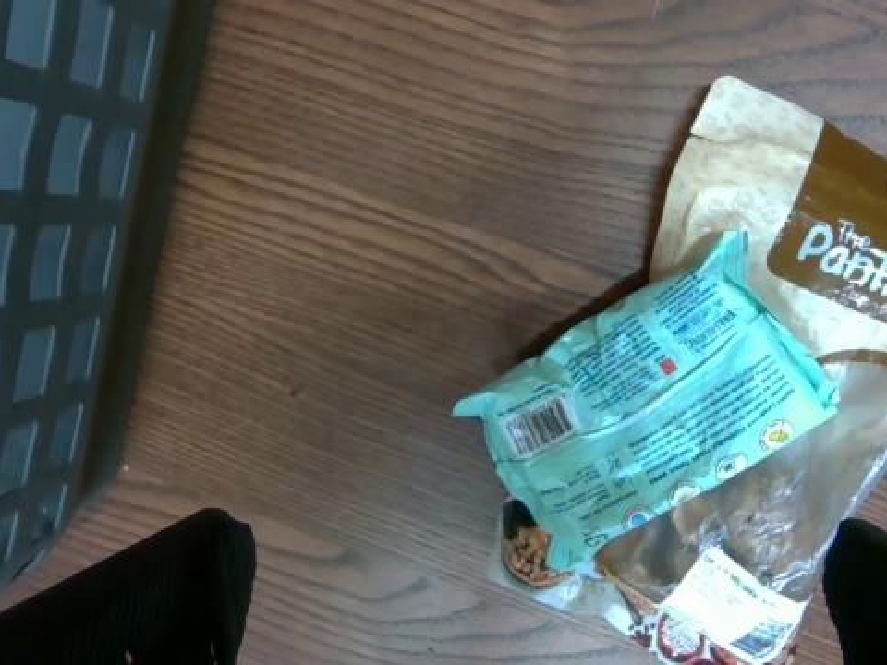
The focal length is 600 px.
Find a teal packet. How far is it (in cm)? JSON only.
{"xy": [675, 386], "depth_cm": 21.5}
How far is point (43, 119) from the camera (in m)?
0.179
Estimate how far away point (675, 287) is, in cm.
21.0
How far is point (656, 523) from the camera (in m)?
0.228
